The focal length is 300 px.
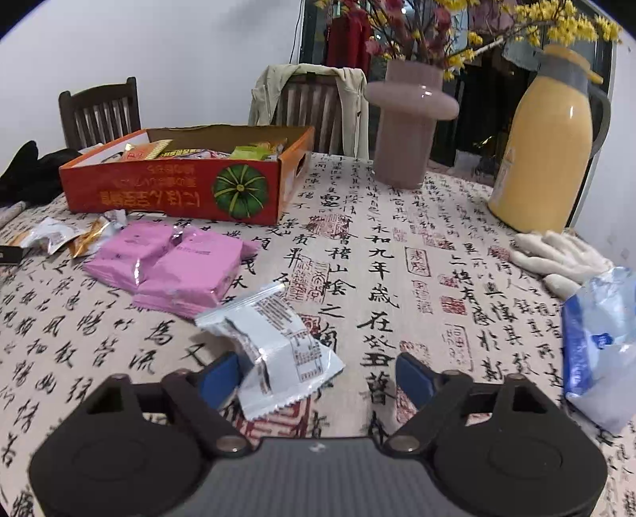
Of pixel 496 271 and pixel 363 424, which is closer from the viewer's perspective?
pixel 363 424

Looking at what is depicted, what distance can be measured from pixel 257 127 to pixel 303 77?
34.71 inches

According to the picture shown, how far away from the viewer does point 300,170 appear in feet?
1.178

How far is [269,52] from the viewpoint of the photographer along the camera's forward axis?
134.1 centimetres

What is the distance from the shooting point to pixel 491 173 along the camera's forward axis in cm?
299.2

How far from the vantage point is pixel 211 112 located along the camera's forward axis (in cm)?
150.6

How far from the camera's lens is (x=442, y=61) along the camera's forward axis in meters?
0.313

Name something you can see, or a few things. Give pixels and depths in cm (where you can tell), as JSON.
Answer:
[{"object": "pink vase", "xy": [410, 123], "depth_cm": 36.8}, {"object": "pink packs", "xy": [175, 267], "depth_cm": 19.9}, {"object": "blue plastic bag", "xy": [600, 342]}, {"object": "silver-white pack", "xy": [278, 342], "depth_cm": 15.3}, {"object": "yellow thermos", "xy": [549, 135], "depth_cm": 27.2}]

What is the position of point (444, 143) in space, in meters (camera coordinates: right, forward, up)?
(1.445, 2.903, 1.649)

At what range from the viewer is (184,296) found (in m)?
0.183

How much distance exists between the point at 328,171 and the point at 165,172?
0.880 ft

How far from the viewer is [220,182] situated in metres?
0.264

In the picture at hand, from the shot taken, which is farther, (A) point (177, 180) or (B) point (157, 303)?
(A) point (177, 180)

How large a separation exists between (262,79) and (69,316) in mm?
1271

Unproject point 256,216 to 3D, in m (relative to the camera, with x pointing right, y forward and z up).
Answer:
(-0.063, 0.286, 0.070)

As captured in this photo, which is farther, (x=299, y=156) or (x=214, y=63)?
(x=214, y=63)

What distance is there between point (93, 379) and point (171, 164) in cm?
21.5

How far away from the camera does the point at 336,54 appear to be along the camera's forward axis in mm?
1024
